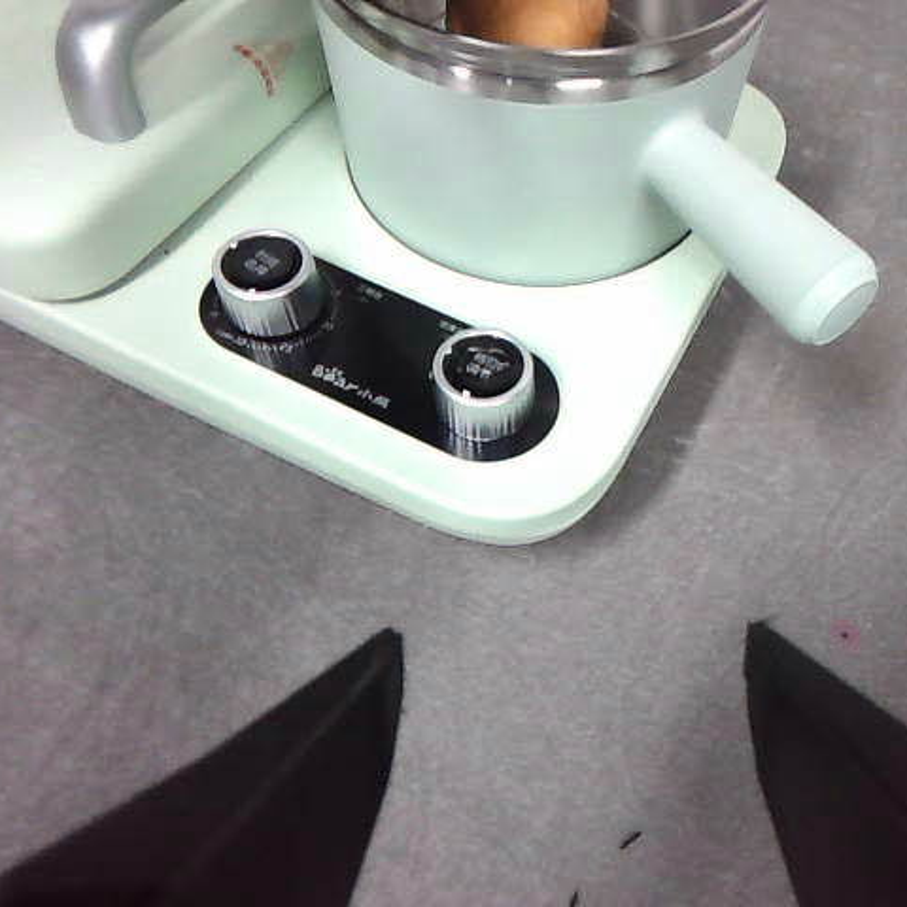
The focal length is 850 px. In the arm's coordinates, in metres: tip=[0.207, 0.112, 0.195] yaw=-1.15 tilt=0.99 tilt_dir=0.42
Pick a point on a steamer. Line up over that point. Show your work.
Steamer: at (520, 171)
Where the gripper would land: (566, 875)
Error right in the picture ~ -0.019 m
Error up in the picture ~ 0.184 m
Picture right, in the arm's axes = (cos(yaw), sin(yaw)) = (cos(-1.15), sin(-1.15)) = (0.408, -0.913)
Picture up, in the arm's axes = (-sin(yaw), cos(yaw)) = (0.913, 0.408)
Move = error right * picture right + error up * picture up = -0.019 * (0.408, -0.913) + 0.184 * (0.913, 0.408) = (0.160, 0.092) m
Target = tip + move = (0.207, 0.112) + (0.160, 0.092) = (0.367, 0.204) m
Distance to move = sqrt(0.160**2 + 0.092**2) = 0.185 m
Lined up before the move (within 0.02 m)? 0.185 >= 0.02, so no
